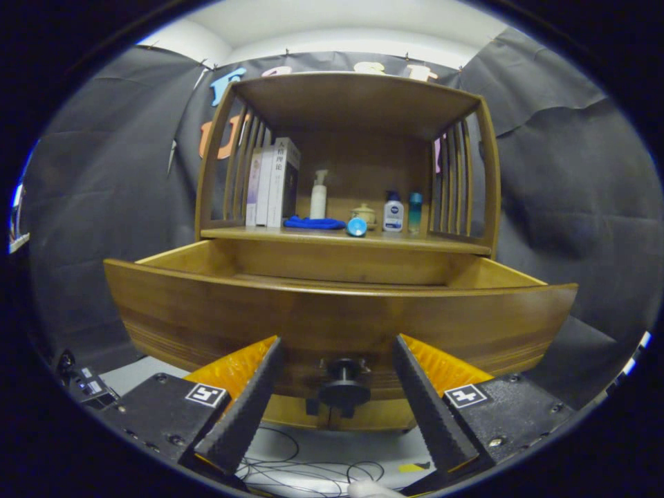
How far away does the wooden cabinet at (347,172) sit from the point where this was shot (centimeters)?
65.4 centimeters

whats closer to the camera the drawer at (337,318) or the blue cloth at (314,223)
the drawer

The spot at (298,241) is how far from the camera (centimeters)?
36.2 centimeters

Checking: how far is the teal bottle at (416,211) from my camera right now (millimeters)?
627 millimeters

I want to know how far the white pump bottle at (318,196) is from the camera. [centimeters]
63.3 centimeters

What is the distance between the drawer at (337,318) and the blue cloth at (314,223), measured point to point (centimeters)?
44.6 centimeters

